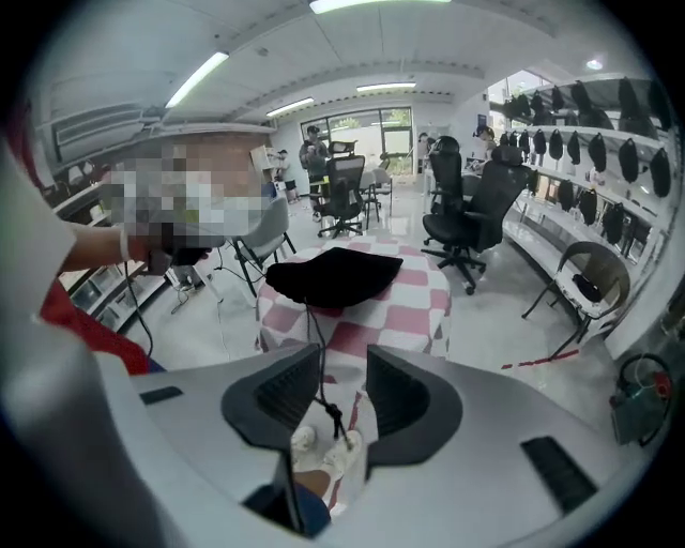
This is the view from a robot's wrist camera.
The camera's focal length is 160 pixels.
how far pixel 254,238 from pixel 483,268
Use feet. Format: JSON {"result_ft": 6.4}
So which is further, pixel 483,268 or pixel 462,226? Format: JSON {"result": "pixel 483,268"}
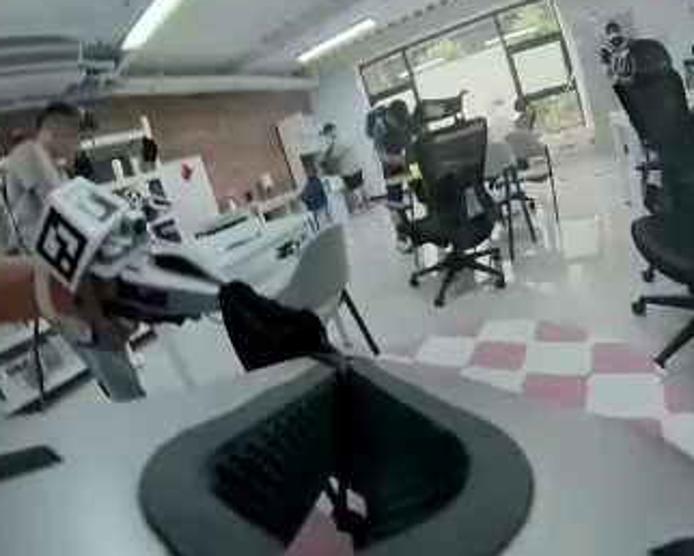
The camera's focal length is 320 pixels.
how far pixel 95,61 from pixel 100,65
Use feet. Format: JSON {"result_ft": 0.2}
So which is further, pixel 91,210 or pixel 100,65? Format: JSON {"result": "pixel 100,65"}
